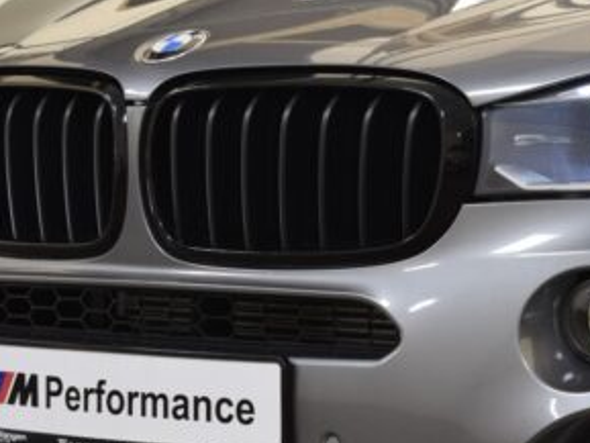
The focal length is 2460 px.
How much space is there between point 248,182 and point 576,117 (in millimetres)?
409

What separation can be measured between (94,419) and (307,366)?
1.06 ft

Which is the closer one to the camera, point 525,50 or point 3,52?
point 525,50

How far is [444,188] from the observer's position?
2.71m

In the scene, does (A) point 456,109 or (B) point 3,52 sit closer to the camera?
(A) point 456,109

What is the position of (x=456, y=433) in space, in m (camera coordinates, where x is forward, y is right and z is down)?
(2.64, 0.17, 0.23)

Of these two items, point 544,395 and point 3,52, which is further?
point 3,52

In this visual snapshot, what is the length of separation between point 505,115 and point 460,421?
1.13 ft

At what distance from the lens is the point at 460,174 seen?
8.87 feet

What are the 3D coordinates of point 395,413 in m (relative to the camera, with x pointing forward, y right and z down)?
(2.67, 0.11, 0.21)

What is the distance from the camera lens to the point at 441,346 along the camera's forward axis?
8.66 ft

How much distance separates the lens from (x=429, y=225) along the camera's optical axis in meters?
2.71

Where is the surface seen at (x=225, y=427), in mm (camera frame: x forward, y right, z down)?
(2806, -78, 234)

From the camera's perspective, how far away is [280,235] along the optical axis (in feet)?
9.29

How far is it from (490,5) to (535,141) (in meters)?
0.27

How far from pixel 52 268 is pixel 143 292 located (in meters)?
0.15

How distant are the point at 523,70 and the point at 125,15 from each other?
68 centimetres

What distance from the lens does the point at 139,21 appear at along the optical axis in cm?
315

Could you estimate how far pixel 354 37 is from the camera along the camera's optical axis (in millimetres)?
2865

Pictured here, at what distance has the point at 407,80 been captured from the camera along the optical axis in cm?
277

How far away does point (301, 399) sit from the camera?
2.74m
